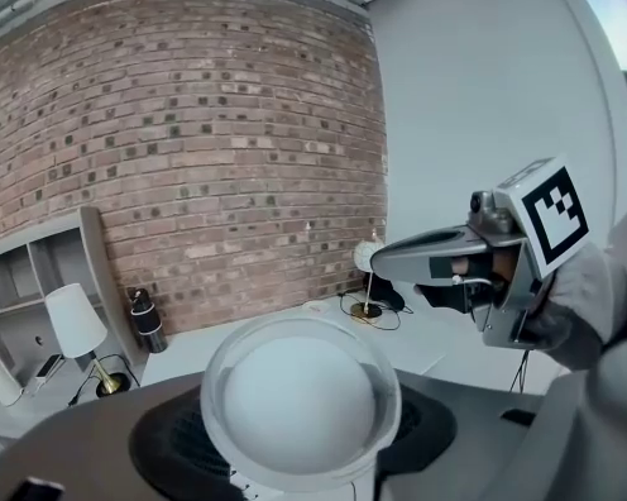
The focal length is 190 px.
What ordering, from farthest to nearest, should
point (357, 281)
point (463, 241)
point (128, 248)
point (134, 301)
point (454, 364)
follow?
1. point (357, 281)
2. point (454, 364)
3. point (128, 248)
4. point (134, 301)
5. point (463, 241)

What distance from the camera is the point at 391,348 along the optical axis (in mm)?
621

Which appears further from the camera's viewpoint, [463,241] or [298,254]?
[298,254]

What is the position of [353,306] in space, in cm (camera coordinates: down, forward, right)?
(26.4, 87.6, 19.3)

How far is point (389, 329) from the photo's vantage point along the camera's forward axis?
0.730 meters

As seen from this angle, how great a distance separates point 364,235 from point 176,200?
91.9cm

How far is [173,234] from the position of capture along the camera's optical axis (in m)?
0.608

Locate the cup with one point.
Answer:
(298,408)

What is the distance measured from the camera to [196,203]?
63.3 cm

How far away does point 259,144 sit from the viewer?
71.1 centimetres

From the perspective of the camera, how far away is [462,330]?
723mm

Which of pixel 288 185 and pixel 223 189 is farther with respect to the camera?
pixel 288 185

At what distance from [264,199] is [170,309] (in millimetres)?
603

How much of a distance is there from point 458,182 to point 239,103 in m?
0.975

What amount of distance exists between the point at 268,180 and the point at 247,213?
0.530 feet

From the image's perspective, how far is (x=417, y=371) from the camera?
0.509 m

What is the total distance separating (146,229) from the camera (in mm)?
552

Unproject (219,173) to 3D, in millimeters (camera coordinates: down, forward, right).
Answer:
(-298, 657, -347)
